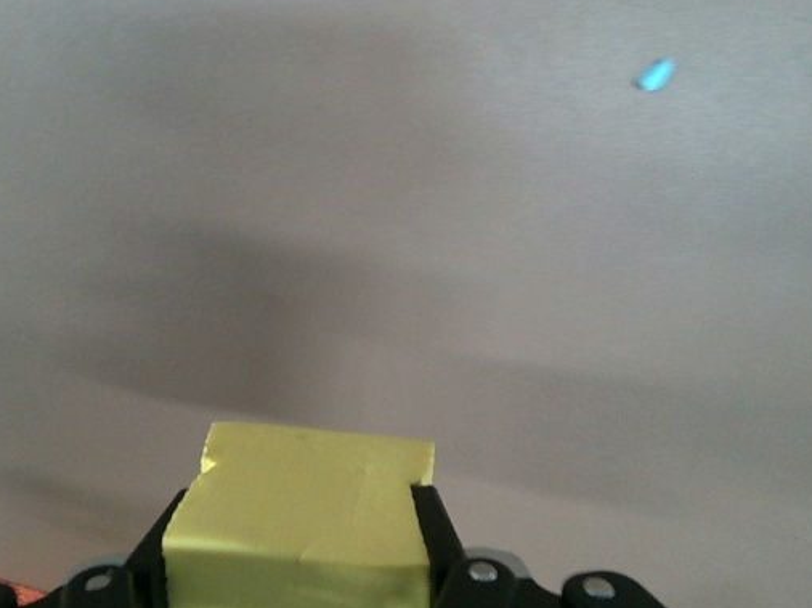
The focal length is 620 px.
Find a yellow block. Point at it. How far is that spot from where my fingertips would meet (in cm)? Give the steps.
Where the fingertips would meet: pixel (307, 510), depth ≈ 16.4 cm
Yellow block: pixel (297, 555), depth ≈ 12.1 cm
Forward = object depth − fingertip depth = 12.1 − 16.4 = -4.3 cm
Right of the fingertips ≈ 0.1 cm
Down from the fingertips ≈ -0.7 cm
Total distance = √(forward² + right² + down²) = √((-4.3)² + 0.1² + (-0.7)²) = 4.4 cm
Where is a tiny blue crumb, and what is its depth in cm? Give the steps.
Location: (657, 74)
Edges: (641, 89), (673, 63)
Size in the image = √((673 − 641)² + (89 − 63)²) = 41 px
Actual size ≈ 1.5 cm
Depth = focal length × actual size / size in the image = 620 × 1.5 / 41 = 22.7 cm
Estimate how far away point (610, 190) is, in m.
0.246
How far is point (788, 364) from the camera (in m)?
0.261
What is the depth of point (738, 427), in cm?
27.3
